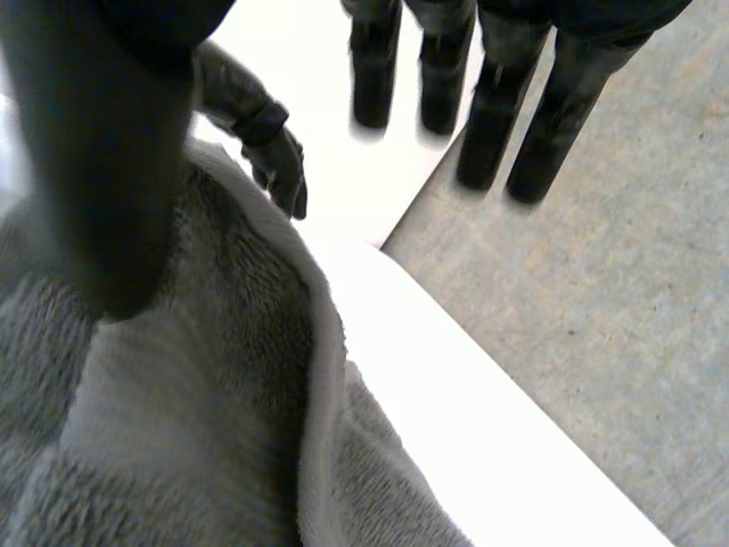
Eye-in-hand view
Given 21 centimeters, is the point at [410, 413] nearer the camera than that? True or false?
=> False
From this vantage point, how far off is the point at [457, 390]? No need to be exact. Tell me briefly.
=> I'd say 48 centimeters.
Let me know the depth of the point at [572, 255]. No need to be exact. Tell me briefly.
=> It's about 60 centimeters away.
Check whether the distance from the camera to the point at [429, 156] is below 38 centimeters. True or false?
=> False
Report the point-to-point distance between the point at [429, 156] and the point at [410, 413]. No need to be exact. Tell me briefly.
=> About 51 centimeters apart.
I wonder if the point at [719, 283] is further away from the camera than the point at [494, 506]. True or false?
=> True
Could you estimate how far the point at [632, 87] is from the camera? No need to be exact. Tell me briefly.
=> Around 60 centimeters.
